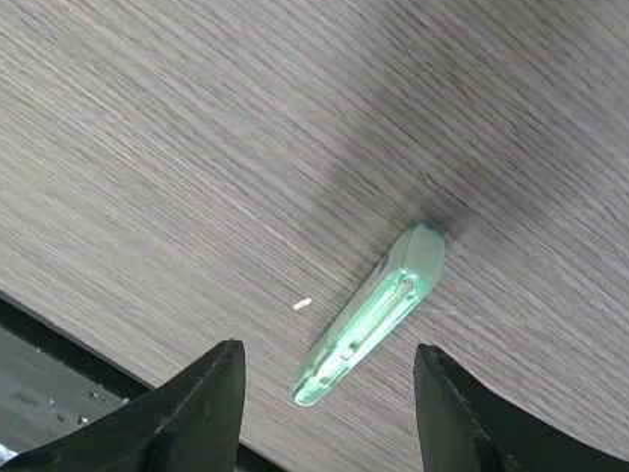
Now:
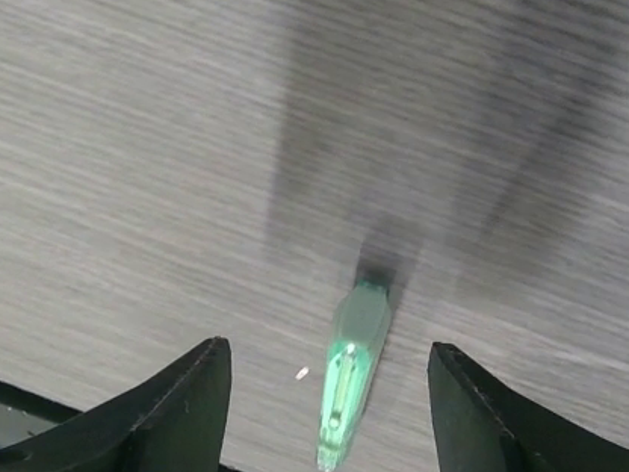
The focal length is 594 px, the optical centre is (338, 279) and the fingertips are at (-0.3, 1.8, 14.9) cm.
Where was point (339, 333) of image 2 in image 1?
[404, 263]
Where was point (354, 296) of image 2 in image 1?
[419, 234]
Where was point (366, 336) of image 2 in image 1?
[429, 267]
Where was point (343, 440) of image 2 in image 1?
[339, 376]
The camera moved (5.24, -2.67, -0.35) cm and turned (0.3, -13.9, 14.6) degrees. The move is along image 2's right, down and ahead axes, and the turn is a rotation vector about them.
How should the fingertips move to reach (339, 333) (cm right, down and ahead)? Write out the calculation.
Match in image 1: (404, 263)
Lens distortion: small
With the camera's turn undone = (404, 263) rotated by (-0.3, 13.9, -14.6) degrees = (549, 229)
Shift in x = 549 − 339 = 210 px
Pixels from centre = 549 − 338 = 211 px
Depth = (focal length × move right − pixels from centre × move ahead) / shift = (594 × 5.24 − 211 × (-0.35)) / 210 = (3112.56 − (-73.85)) / 210 = 3186.41 / 210 = 15.2 cm
Right of the camera = (x − centre x) × depth / focal length = (339 − 338) × 15.2 / 594 = 0.0 cm
Down from the camera = (y − centre y) × depth / focal length = (333 − 279) × 15.2 / 594 = 1.4 cm
Offset = (right, down, depth) − fingertips = (0.0, 1.4, 15.2) − (-0.3, 1.8, 14.9) = (0.3, -0.4, 0.3) cm
Would the fingertips close on that exact spot? yes
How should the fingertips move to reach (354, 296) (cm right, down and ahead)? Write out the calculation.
Match in image 1: (419, 234)
Lens distortion: small
With the camera's turn undone = (419, 234) rotated by (-0.3, 13.9, -14.6) degrees = (557, 195)
Shift in x = 557 − 354 = 203 px
Pixels from centre = 557 − 338 = 219 px
Depth = (focal length × move right − pixels from centre × move ahead) / shift = (594 × 5.24 − 219 × (-0.35)) / 203 = (3112.56 − (-76.65)) / 203 = 3189.21 / 203 = 15.7 cm
Right of the camera = (x − centre x) × depth / focal length = (354 − 338) × 15.7 / 594 = 0.4 cm
Down from the camera = (y − centre y) × depth / focal length = (296 − 279) × 15.7 / 594 = 0.4 cm
Offset = (right, down, depth) − fingertips = (0.4, 0.4, 15.7) − (-0.3, 1.8, 14.9) = (0.7, -1.4, 0.8) cm
Would the fingertips close on that exact spot? no
